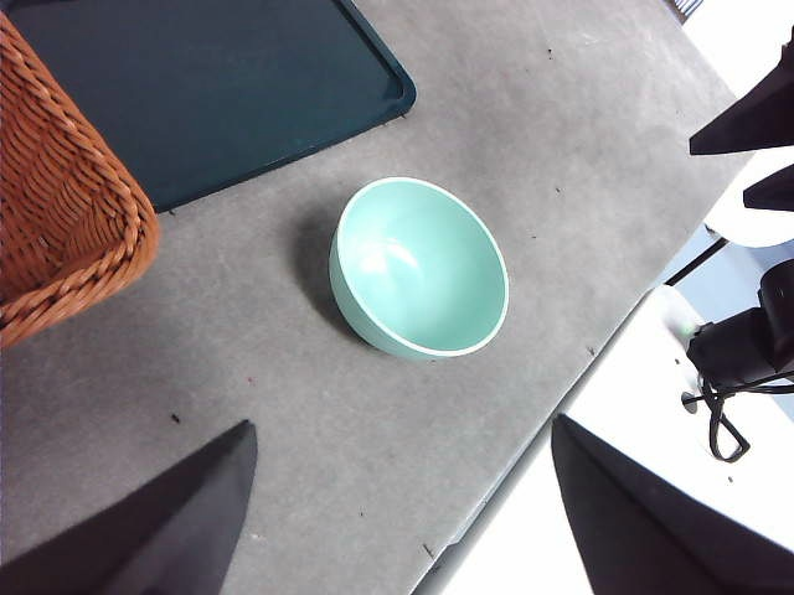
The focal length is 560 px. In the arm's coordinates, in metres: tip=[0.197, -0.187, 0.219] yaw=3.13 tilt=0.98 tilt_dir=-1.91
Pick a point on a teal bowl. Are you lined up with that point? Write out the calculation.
Teal bowl: at (421, 265)
Where the gripper would land if it went straight down: (235, 551)
Error right in the picture ≈ 0.099 m
Error up in the picture ≈ 0.188 m
Picture right, in the arm's axes = (cos(yaw), sin(yaw)) = (cos(3.13), sin(3.13)) = (-1.000, 0.012)
Picture up, in the arm's axes = (-sin(yaw), cos(yaw)) = (-0.012, -1.000)
Move = error right × picture right + error up × picture up = 0.099 × (-1.000, 0.012) + 0.188 × (-0.012, -1.000) = (-0.101, -0.187) m
Goal = tip + move = (0.197, -0.187) + (-0.101, -0.187) = (0.096, -0.374) m
Distance to move = √((-0.101)² + (-0.187)²) = 0.213 m
Lined up (within 0.02 m)? 0.213 ≥ 0.02, so no
